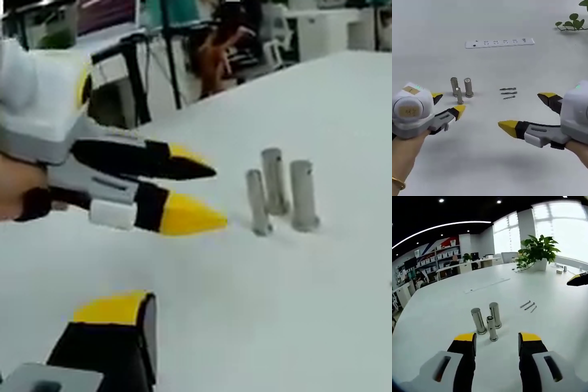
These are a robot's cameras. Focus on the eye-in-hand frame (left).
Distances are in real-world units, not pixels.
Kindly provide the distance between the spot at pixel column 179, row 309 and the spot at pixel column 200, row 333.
0.031 metres

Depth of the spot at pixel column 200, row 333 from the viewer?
0.235 metres

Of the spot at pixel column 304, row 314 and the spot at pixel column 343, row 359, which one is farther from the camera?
the spot at pixel column 304, row 314

